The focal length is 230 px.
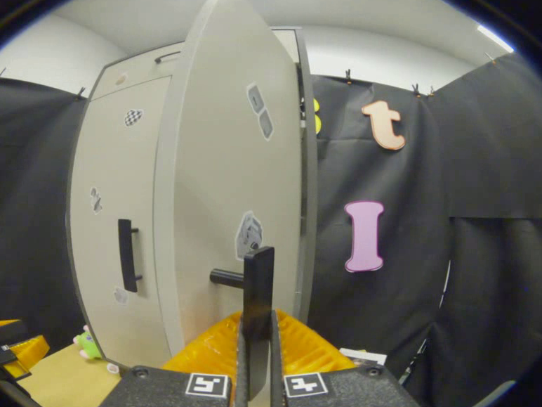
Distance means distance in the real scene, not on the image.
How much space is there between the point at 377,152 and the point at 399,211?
0.926ft

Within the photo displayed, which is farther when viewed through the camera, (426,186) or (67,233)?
(426,186)

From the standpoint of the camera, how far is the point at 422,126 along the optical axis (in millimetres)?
830

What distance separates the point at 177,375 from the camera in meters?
0.052

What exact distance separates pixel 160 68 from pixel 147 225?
39.3cm

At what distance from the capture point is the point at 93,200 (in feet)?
1.184

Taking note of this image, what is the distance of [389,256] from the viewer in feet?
2.630

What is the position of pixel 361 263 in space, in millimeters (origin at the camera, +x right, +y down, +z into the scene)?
(359, 254, 798)

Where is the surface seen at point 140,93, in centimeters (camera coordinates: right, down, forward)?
(-26.8, -27.7, 37.0)

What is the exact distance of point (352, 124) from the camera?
86.0 cm

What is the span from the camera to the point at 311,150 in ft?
1.076

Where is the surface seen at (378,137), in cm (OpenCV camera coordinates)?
(45.3, -32.3, 83.6)

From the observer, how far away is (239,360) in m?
0.073

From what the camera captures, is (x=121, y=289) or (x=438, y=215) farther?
(x=438, y=215)

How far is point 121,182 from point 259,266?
38.0 cm

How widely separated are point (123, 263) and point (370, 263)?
2.690ft

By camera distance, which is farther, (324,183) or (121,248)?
(324,183)

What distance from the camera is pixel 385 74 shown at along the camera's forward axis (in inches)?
34.69

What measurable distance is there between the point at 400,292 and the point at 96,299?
1081 millimetres

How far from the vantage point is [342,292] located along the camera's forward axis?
0.812 metres

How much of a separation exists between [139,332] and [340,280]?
73.2 centimetres
